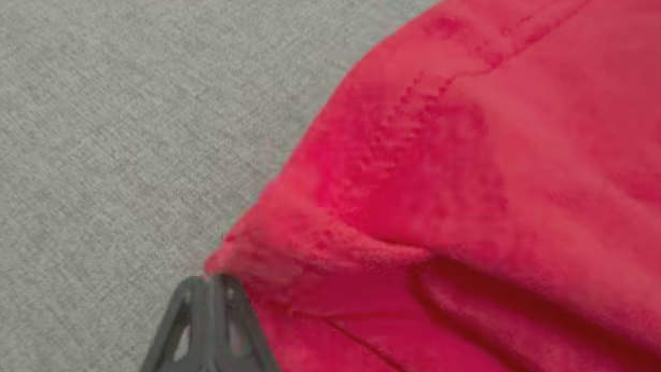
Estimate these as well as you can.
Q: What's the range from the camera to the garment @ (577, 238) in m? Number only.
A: 0.094
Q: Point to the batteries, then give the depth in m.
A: batteries not visible
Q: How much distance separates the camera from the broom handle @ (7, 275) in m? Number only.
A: not found
